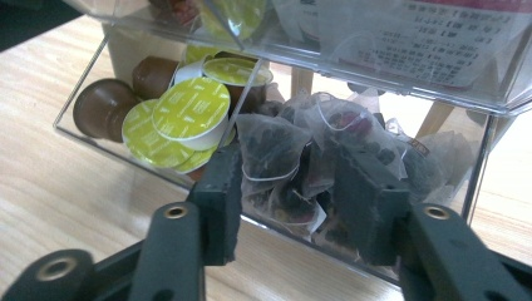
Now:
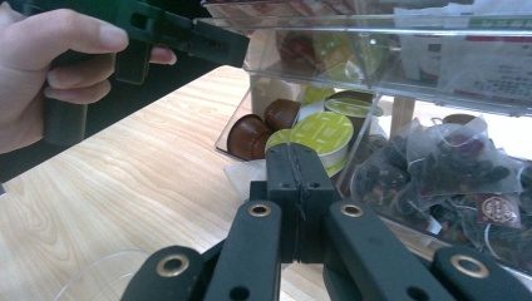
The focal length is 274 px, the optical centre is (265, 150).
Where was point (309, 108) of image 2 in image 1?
[186, 70]
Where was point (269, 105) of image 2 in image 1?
[137, 65]
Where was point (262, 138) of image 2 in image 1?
[123, 112]
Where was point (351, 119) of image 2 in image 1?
[230, 89]
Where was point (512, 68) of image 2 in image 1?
[397, 36]
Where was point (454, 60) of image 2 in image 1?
[334, 19]
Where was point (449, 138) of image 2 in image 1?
[336, 117]
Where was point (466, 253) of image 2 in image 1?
on the gripper
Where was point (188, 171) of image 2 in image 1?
[48, 149]
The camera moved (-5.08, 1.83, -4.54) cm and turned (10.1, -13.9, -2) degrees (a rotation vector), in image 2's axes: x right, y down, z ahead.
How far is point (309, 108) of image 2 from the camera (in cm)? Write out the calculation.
Same point in image 1: (186, 70)
Lens distortion: small
Corrected for the turn = (186, 70) rotated by (-10.1, 13.9, 2) degrees = (258, 121)
Parallax in x = 258 - 309 = -51 px
Pixels from centre = 258 - 265 = -7 px
Depth = (focal length * move right - pixels from centre * move ahead) / parallax = (274 * (-5.08) - (-7) * (-4.54)) / (-51) = (-1391.92 - 31.78) / (-51) = -1423.7 / (-51) = 27.9 cm
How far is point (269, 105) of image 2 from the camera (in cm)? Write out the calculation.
Same point in image 1: (137, 65)
Lens distortion: small
Corrected for the turn = (137, 65) rotated by (-10.1, 13.9, 2) degrees = (216, 117)
Parallax in x = 216 - 269 = -53 px
Pixels from centre = 216 - 265 = -49 px
Depth = (focal length * move right - pixels from centre * move ahead) / parallax = (274 * (-5.08) - (-49) * (-4.54)) / (-53) = (-1391.92 - 222.46) / (-53) = -1614.38 / (-53) = 30.5 cm
